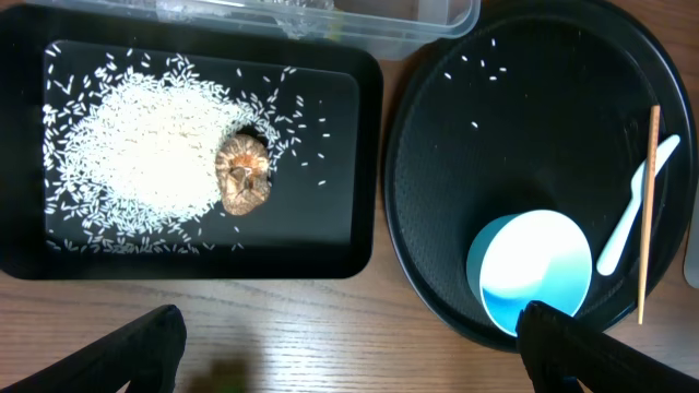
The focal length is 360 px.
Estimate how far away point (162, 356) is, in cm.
8.4
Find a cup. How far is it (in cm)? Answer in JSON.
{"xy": [530, 258], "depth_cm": 36.1}
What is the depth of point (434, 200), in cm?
34.4
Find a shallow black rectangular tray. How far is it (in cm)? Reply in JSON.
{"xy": [307, 236], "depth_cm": 32.3}
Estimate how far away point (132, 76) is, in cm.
27.9
